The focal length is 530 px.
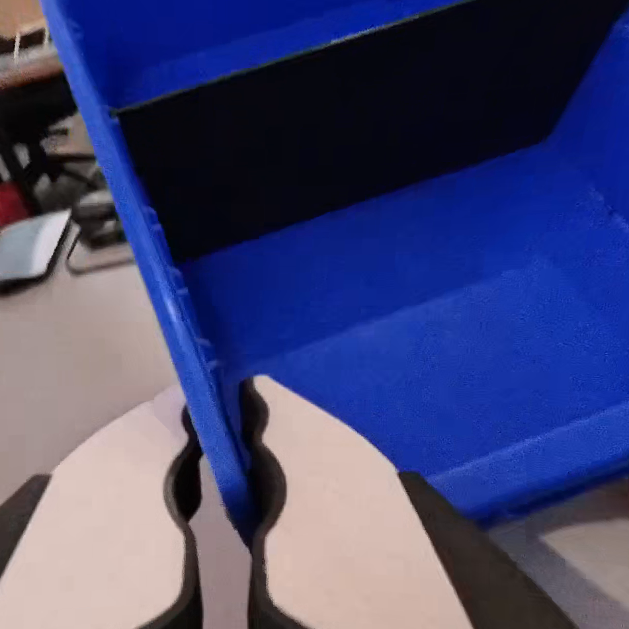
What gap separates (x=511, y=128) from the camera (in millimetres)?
268

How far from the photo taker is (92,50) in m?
0.282

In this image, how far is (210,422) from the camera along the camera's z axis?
100mm

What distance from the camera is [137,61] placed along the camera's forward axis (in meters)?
0.296

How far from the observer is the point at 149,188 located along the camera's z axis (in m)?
0.203

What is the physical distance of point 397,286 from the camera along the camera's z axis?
24.1cm

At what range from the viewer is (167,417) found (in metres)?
0.103

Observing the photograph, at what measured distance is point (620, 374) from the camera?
0.734 ft

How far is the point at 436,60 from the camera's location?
22.0 cm
